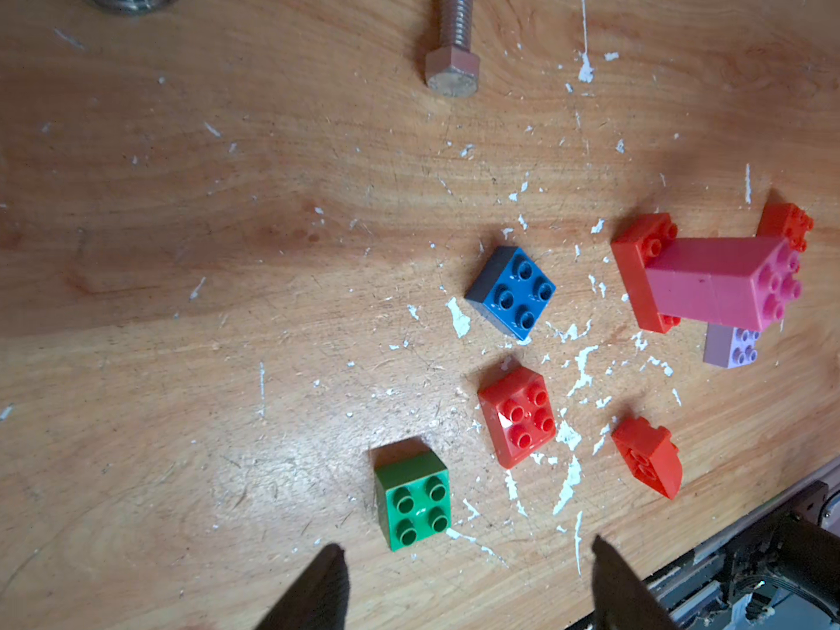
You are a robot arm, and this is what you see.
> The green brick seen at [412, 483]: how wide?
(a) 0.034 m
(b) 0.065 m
(a)
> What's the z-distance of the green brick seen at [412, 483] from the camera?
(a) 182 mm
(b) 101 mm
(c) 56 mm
(a)
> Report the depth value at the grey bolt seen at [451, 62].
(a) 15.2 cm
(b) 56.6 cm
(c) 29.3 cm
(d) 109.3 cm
(a)
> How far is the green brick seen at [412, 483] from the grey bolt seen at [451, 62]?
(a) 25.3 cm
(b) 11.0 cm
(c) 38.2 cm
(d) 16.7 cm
(d)
